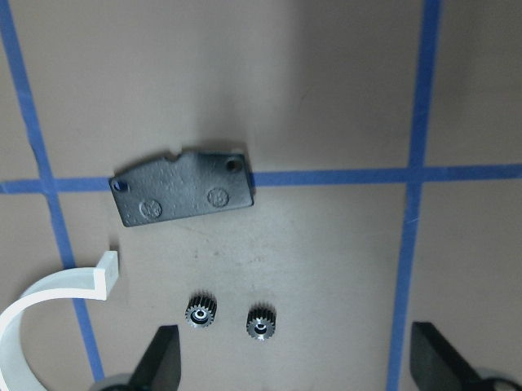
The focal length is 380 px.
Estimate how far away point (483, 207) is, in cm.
24.8
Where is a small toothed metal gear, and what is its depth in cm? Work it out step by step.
Location: (262, 318)
Endpoints: (261, 307), (261, 340)
Span in pixels = 340 - 307 = 33 px
Physical span: about 2.4 cm
Distance from the camera = focal length * physical span / span in pixels = 380 * 2.4 / 33 = 27.6 cm
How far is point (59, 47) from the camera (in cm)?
22.2
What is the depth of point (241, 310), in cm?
28.6
